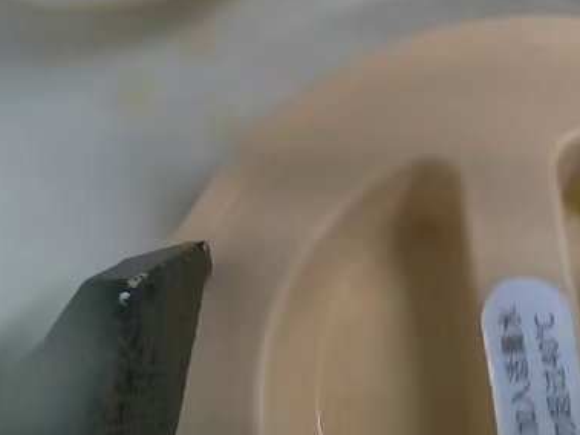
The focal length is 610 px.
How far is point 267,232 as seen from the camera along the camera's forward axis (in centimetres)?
10.1

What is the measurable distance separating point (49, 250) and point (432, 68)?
8.9cm

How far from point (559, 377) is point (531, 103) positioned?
46 mm

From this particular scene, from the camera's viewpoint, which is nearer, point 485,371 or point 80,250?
point 485,371

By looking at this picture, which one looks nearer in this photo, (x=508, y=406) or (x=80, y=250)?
(x=508, y=406)

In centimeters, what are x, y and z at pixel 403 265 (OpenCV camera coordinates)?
(1.9, 0.8, 10.2)

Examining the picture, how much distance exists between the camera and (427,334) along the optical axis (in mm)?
96

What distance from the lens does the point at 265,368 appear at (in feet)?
0.304

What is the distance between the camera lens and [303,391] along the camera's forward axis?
3.84 inches

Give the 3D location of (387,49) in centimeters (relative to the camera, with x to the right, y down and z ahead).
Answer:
(1.8, -3.1, 10.8)

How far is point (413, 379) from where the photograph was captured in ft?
0.314

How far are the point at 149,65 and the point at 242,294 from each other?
6.7 cm

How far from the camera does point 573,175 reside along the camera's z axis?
9.4cm

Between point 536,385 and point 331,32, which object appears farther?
point 331,32

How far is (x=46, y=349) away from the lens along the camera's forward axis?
0.069 m

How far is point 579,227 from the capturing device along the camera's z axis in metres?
0.096

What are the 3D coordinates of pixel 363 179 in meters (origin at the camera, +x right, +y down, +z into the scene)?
(0.012, -0.006, 0.098)

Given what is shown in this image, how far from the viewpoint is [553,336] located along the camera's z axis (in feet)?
0.260

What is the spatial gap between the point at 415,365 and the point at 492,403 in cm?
1.9

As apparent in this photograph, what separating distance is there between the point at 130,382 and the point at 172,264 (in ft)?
0.065

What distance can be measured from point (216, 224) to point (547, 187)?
55 mm
